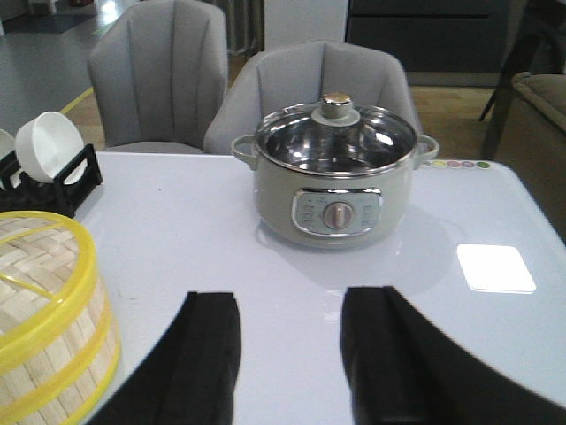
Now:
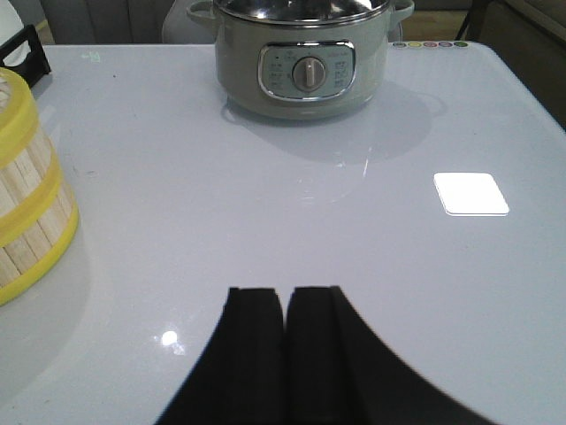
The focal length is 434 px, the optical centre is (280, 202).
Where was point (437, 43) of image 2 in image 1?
[460, 163]
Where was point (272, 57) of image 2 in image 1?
[306, 199]
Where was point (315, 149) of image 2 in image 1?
[341, 281]
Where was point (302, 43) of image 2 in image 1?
[333, 190]
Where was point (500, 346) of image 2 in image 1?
out of view
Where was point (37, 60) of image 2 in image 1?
[92, 175]
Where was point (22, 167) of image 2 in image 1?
[81, 323]
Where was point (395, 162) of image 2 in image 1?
[419, 302]
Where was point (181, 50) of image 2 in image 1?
[220, 162]
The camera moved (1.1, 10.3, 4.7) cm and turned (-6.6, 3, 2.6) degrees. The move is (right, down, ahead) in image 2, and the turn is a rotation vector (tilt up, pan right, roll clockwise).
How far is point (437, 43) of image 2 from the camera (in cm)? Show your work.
Match in image 1: (460, 163)
Lens distortion: small
Without the rotation = (460, 163) rotated by (6.6, -3, -2.6) degrees = (434, 105)
Shift in y = 105 - 43 = 62 px
Pixels from centre = 105 - 202 = -97 px
Depth = (focal length · move down - pixels from centre · move ahead) / shift = (434 · 10.3 - (-97) · 4.7) / 62 = (4470.2 - (-455.9)) / 62 = 4926.1 / 62 = 79.5 cm
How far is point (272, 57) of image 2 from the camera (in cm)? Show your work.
Match in image 1: (306, 199)
Lens distortion: small
Without the rotation = (306, 199) rotated by (6.6, -3, -2.6) degrees = (282, 148)
Shift in y = 148 - 57 = 91 px
Pixels from centre = 148 - 202 = -54 px
Depth = (focal length · move down - pixels from centre · move ahead) / shift = (434 · 10.3 - (-54) · 4.7) / 91 = (4470.2 - (-253.8)) / 91 = 4724 / 91 = 51.9 cm
